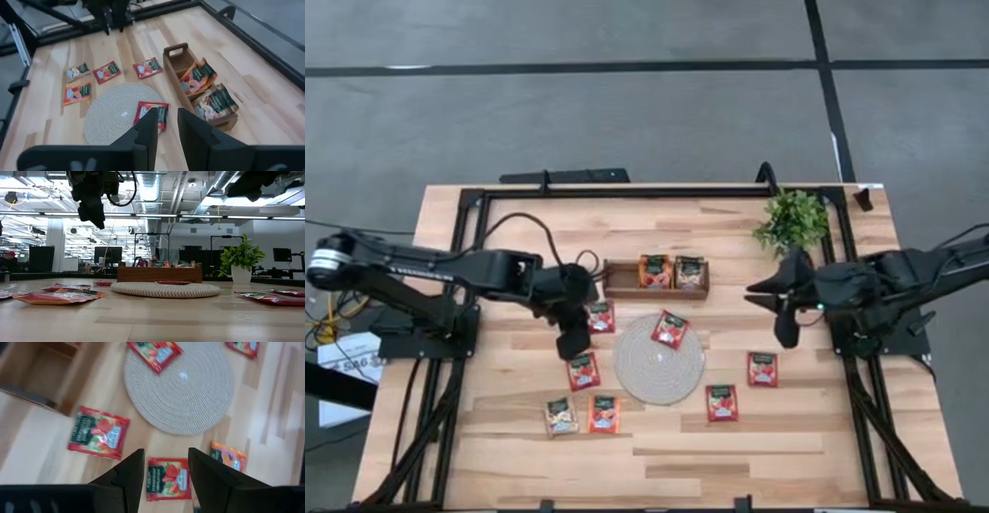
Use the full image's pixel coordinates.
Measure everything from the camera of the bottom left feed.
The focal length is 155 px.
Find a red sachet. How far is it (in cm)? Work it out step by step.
Pixel: (166, 479)
Opposite edges: (166, 458), (169, 499)
Apparent size = √((169 - 166)² + (499 - 458)²) = 41 px
Actual size ≈ 6.5 cm
Distance = focal length × actual size / apparent size = 155 × 6.5 / 41 = 24.6 cm
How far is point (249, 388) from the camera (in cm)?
30.1
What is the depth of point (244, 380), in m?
0.299
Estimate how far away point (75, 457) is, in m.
0.218
